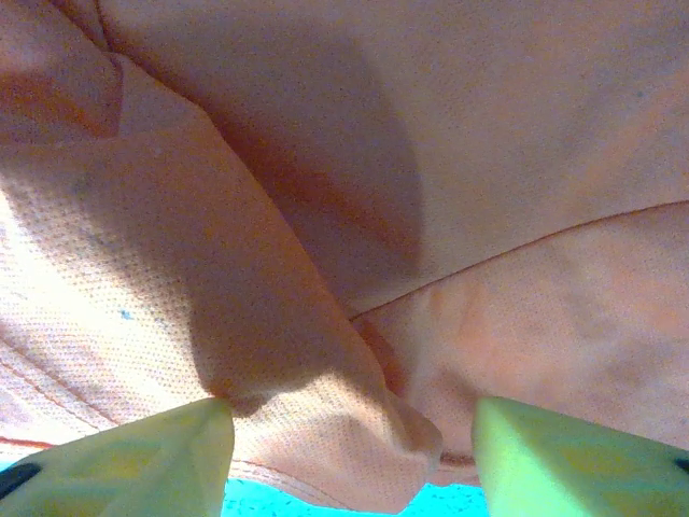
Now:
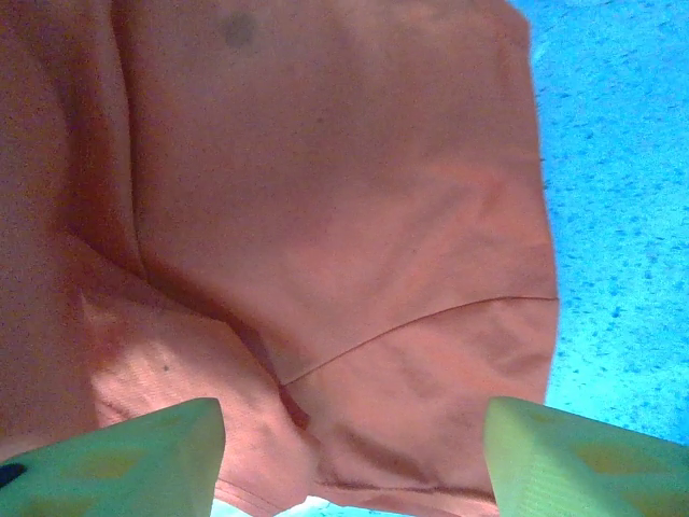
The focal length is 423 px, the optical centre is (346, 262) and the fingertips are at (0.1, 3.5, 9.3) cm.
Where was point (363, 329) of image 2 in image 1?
[522, 225]
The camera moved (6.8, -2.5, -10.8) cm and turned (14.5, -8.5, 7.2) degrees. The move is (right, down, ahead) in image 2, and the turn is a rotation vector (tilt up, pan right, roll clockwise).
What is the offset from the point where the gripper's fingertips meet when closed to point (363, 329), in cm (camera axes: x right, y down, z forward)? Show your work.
Match in image 1: (522, 225)
Lens distortion: small
Corrected for the turn = (522, 225) rotated by (-14.5, 8.5, -7.2) degrees = (602, 306)
Shift in x = 602 - 363 = 239 px
Pixels from centre = 602 - 346 = 256 px
Depth = (focal length * move right - pixels from centre * move ahead) / shift = (423 * 6.8 - 256 * (-10.8)) / 239 = (2876.4 - (-2764.8)) / 239 = 5641.2 / 239 = 23.6 cm
Right of the camera = (x - centre x) * depth / focal length = (363 - 346) * 23.6 / 423 = 0.9 cm
Down from the camera = (y - centre y) * depth / focal length = (329 - 262) * 23.6 / 423 = 3.7 cm
Offset = (right, down, depth) - fingertips = (0.9, 3.7, 23.6) - (0.1, 3.5, 9.3) = (0.8, 0.2, 14.3) cm
Would the fingertips close on that exact spot? no
